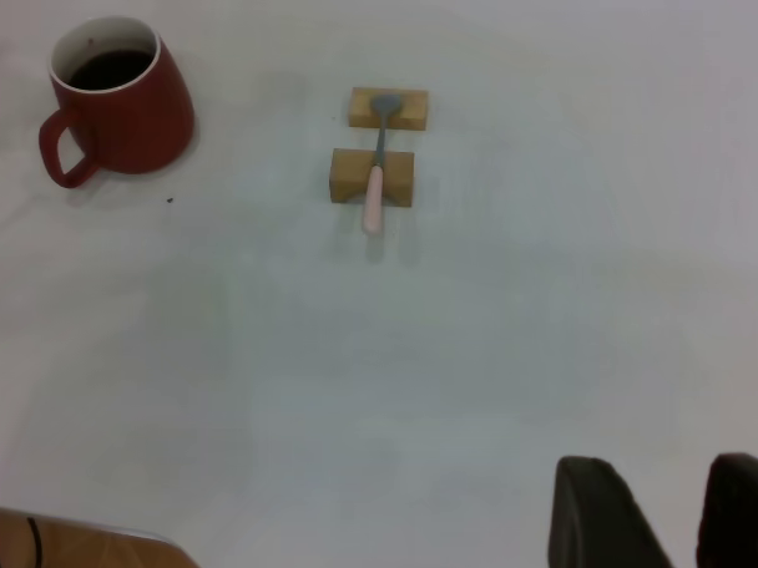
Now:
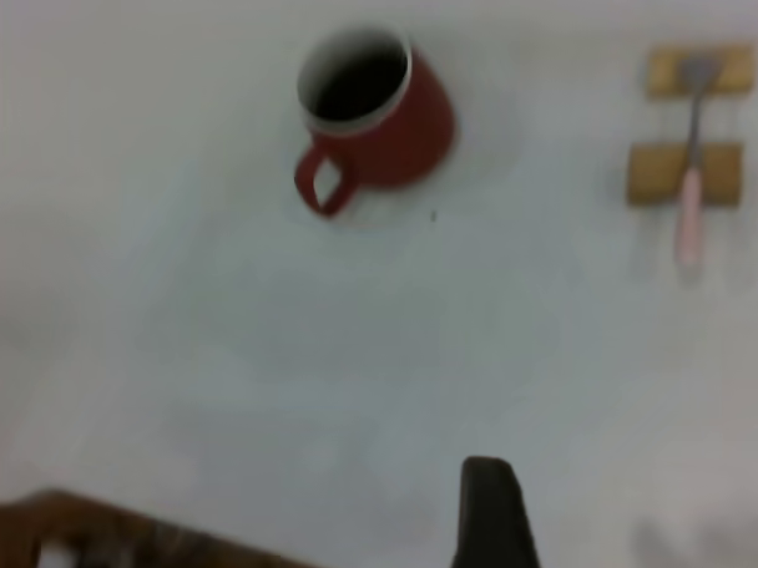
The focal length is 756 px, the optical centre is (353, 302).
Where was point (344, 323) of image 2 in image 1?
[72, 280]
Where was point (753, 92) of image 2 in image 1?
[426, 130]
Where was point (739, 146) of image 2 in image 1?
[412, 154]
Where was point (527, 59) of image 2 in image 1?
[259, 87]
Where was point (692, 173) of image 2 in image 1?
[376, 169]
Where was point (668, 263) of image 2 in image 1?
[359, 242]
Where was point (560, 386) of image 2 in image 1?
[268, 333]
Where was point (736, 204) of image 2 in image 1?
[409, 204]
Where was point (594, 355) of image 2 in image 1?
[297, 308]
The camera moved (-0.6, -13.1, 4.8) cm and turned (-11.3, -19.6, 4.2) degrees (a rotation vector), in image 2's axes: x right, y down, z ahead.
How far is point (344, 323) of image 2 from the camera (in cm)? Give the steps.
Match in image 1: (72, 280)
Lens distortion: small
Without the rotation = (72, 280) rotated by (11.3, 19.6, -4.2) degrees = (334, 144)
Parallax in y = 144 − 323 = -179 px
Pixels from centre = 144 − 302 = -158 px
Depth = (focal length × move down − pixels from centre × move ahead) ÷ parallax = (756 × (-13.1) − (-158) × 4.8) ÷ (-179) = (-9903.6 − (-758.4)) ÷ (-179) = -9145.2 ÷ (-179) = 51.1 cm
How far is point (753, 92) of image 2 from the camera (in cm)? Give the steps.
Match in image 1: (426, 130)
Lens distortion: small
Without the rotation = (426, 130) rotated by (11.3, 19.6, -4.2) degrees = (703, -81)
Parallax in y = -81 − 92 = -173 px
Pixels from centre = -81 − 302 = -383 px
Depth = (focal length × move down − pixels from centre × move ahead) ÷ parallax = (756 × (-13.1) − (-383) × 4.8) ÷ (-173) = (-9903.6 − (-1838.4)) ÷ (-173) = -8065.2 ÷ (-173) = 46.6 cm
